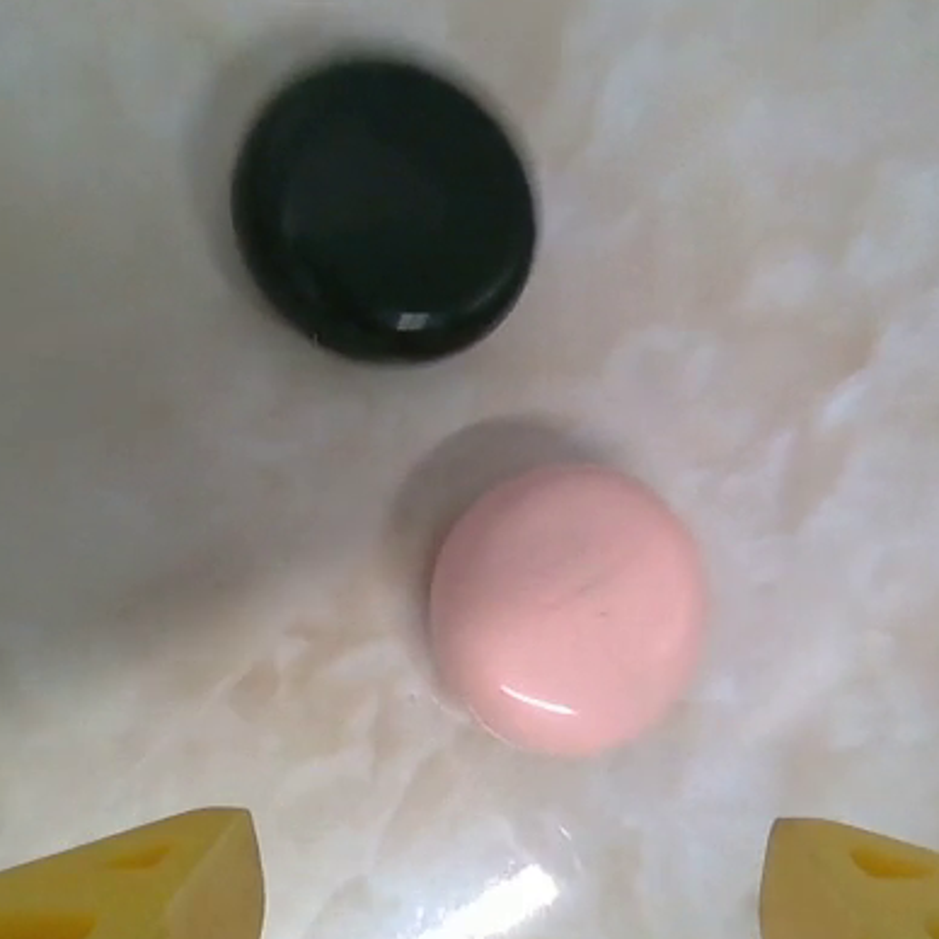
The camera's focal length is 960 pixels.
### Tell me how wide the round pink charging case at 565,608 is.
1.9 inches

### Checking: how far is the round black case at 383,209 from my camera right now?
5.6 inches

